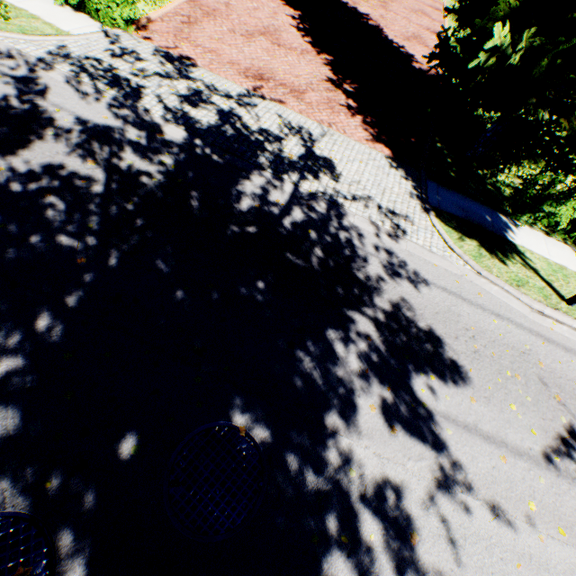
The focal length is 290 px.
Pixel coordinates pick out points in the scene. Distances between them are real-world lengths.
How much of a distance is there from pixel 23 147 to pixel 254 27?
9.55 meters

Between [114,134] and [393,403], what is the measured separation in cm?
748

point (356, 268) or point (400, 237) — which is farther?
point (400, 237)

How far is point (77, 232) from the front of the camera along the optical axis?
4.63 meters

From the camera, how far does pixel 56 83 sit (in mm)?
6520

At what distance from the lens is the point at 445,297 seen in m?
6.02

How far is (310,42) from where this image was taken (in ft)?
36.2

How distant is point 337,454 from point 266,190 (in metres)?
5.19

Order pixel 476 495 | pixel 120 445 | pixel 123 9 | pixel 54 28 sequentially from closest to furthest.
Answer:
pixel 120 445
pixel 476 495
pixel 54 28
pixel 123 9

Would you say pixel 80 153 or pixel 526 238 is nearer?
pixel 80 153

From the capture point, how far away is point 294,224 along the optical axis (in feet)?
19.7

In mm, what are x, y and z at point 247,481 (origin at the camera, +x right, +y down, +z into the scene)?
(-487, 2298, 3428)

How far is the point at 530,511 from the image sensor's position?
13.4ft

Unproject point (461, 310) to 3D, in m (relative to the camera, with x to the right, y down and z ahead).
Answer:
(3.57, 0.45, 5.94)

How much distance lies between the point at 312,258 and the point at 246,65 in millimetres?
7889

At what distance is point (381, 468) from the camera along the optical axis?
3885mm

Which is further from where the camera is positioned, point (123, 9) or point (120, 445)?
point (123, 9)

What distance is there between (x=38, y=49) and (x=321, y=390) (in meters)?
10.3

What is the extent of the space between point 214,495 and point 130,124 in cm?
726

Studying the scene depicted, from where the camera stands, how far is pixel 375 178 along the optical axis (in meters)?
7.77

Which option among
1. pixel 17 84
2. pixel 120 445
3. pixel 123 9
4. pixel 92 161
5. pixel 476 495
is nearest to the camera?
pixel 120 445

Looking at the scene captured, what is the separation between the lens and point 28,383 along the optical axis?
3391mm

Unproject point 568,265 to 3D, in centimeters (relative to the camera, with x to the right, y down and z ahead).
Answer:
(766, -63, 787)
